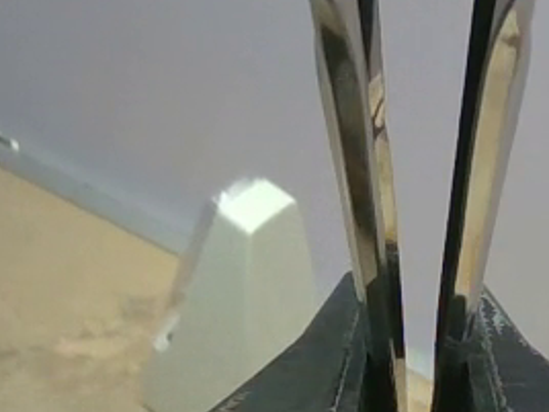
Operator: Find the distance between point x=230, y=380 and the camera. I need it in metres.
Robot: Roughly 0.49 m.
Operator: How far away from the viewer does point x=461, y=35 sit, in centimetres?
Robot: Roughly 47 cm.
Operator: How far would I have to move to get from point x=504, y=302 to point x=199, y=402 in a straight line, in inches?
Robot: Roughly 9 in.
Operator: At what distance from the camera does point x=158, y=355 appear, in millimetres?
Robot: Roughly 536 mm.
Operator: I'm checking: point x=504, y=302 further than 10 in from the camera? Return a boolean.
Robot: True
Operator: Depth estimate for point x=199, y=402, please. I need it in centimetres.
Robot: Roughly 52 cm.
